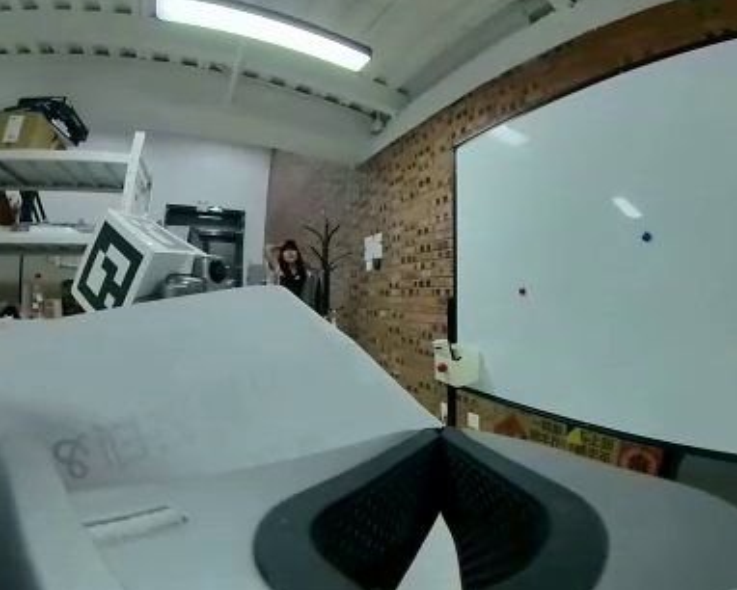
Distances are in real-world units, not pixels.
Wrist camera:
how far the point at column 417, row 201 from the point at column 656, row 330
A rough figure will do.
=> approx. 167 centimeters
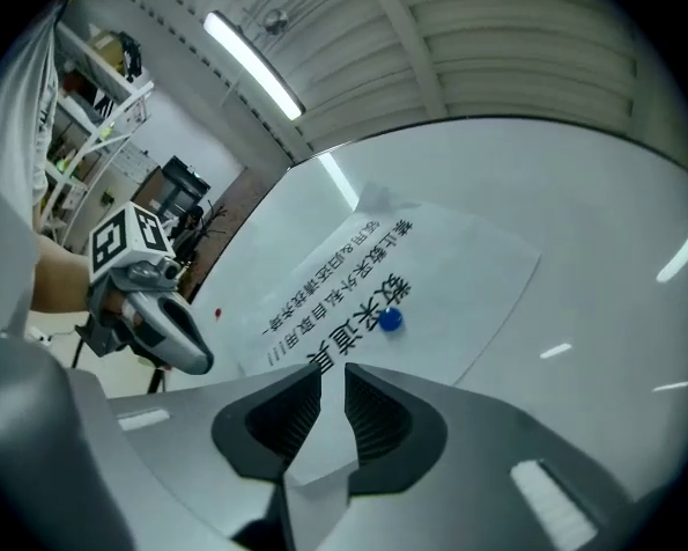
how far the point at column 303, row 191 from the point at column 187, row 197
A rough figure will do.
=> approx. 455 centimeters
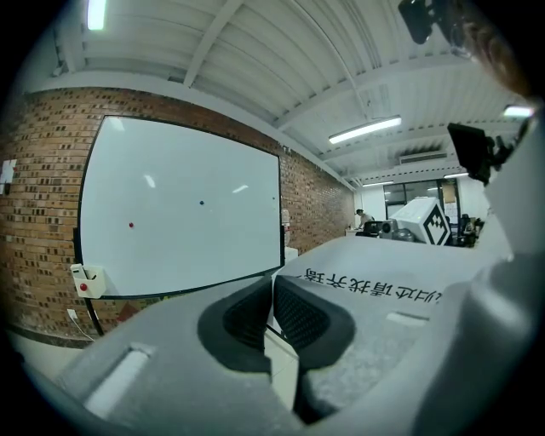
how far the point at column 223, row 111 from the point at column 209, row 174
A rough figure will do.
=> approx. 125 centimeters
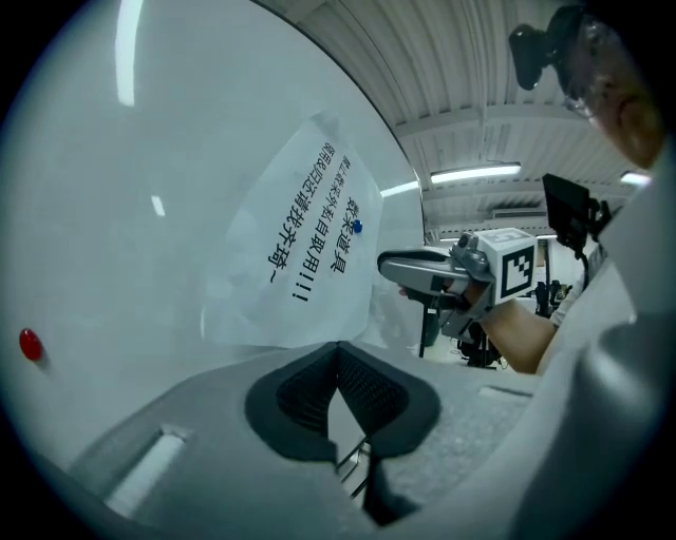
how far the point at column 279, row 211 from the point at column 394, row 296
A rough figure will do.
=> approx. 30 centimeters
